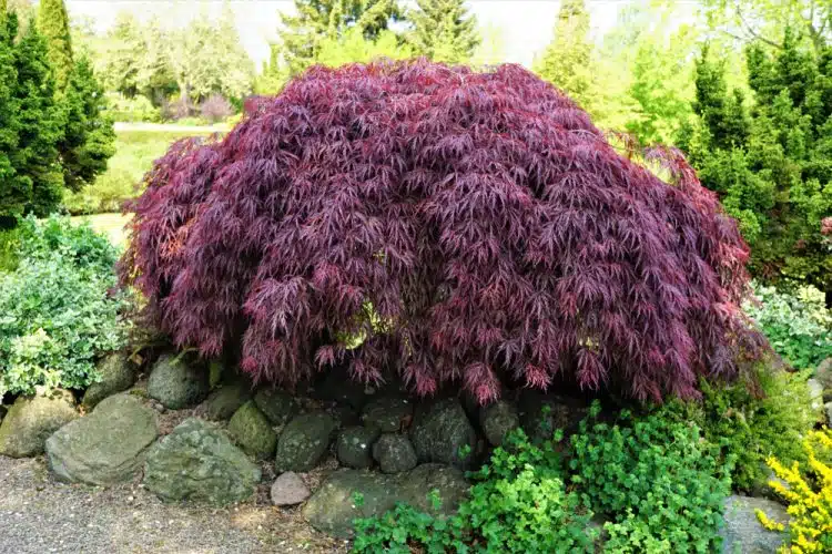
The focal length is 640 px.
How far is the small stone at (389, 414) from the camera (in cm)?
370.7
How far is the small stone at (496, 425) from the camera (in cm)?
354.7
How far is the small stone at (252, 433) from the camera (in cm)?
378.5
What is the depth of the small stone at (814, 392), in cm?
446.5
